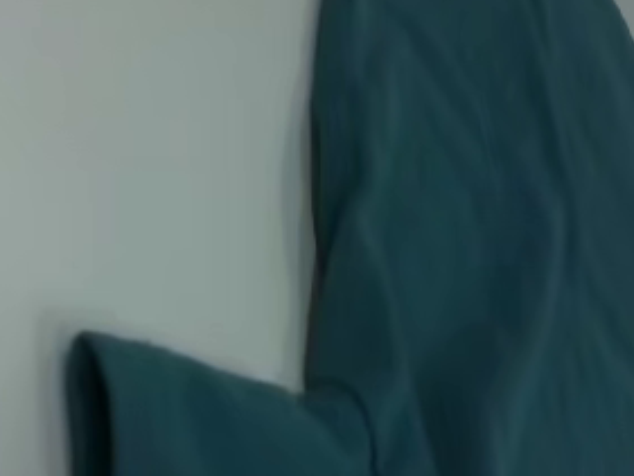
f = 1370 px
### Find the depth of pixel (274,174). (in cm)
About 30.8 cm

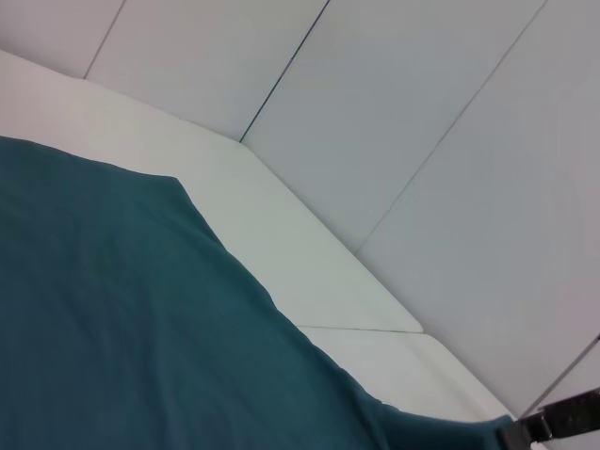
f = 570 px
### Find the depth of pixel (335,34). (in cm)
About 114.3 cm

